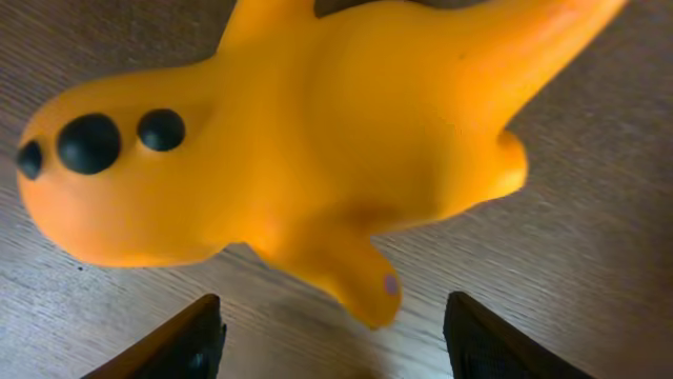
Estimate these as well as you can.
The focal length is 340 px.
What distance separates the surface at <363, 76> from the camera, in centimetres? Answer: 8.4 centimetres
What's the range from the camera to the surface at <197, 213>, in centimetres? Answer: 8.7 centimetres
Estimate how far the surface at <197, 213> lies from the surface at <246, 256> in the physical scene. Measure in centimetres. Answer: 6.9 centimetres
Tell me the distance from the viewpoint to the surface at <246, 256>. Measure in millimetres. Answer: 152 millimetres
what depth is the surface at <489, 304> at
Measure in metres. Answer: 0.150 metres
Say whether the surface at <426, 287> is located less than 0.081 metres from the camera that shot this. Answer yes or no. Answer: no
